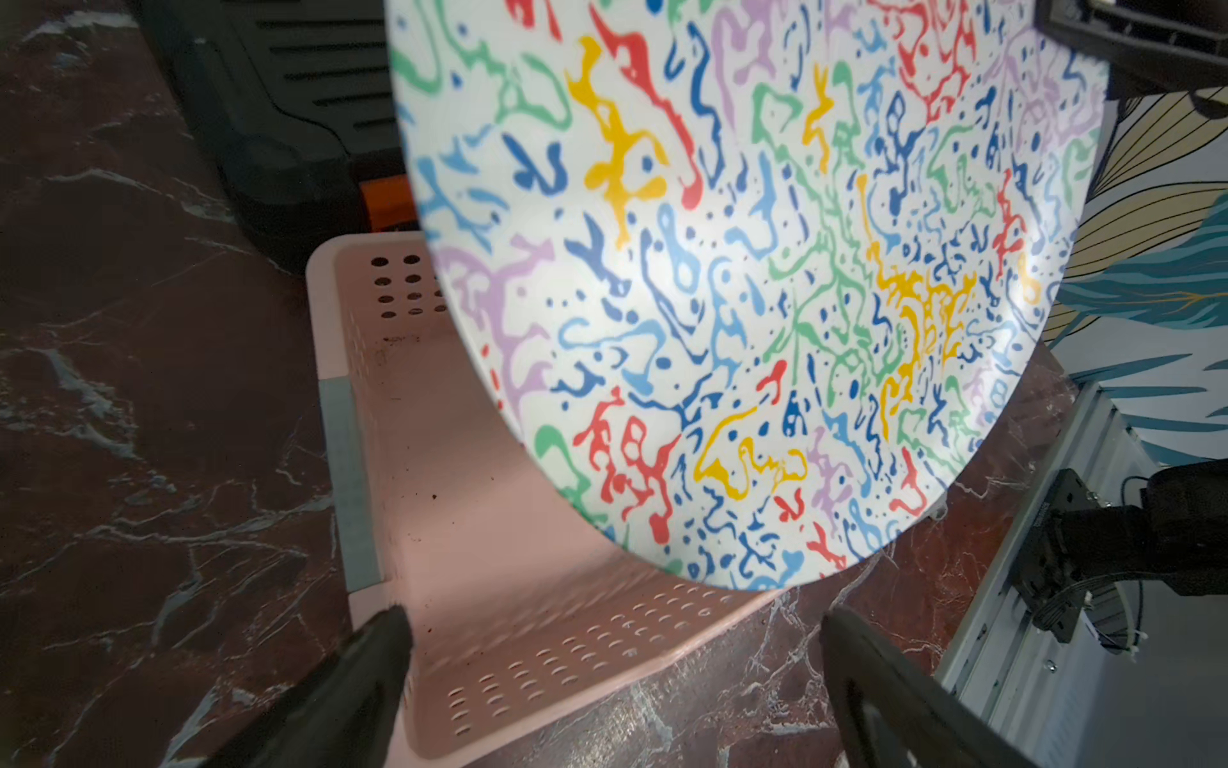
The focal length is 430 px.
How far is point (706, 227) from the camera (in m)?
0.103
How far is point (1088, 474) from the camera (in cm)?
53.3
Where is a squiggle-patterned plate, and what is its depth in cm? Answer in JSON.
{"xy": [748, 206], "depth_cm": 10.8}
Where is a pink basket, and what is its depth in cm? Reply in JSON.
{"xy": [543, 619], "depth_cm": 25.3}
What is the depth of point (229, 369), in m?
0.238
